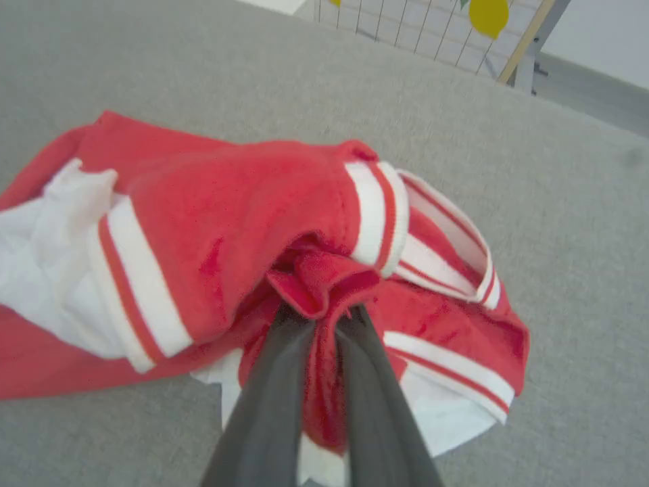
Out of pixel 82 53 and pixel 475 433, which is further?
pixel 82 53

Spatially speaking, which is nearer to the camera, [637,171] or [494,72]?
[637,171]

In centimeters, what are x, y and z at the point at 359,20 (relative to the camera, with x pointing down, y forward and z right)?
(-49.5, 73.5, 7.9)

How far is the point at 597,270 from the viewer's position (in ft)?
0.68

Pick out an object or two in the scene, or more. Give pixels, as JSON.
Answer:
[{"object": "garment", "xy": [201, 223]}]

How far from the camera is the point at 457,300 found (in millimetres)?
170

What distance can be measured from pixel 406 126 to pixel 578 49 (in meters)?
0.82

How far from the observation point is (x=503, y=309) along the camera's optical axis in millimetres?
176

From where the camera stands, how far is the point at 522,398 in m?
0.17

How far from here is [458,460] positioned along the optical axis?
15.1cm

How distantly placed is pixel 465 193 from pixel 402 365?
126 mm

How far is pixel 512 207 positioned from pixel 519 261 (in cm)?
4.0

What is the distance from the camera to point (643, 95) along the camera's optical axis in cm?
79.1

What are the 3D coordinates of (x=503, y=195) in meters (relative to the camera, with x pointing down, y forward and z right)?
(-0.032, 0.228, 0.120)

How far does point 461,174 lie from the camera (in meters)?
0.23

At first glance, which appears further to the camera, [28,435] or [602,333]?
[602,333]

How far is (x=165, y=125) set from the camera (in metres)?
0.23

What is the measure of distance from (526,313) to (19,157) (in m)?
0.33
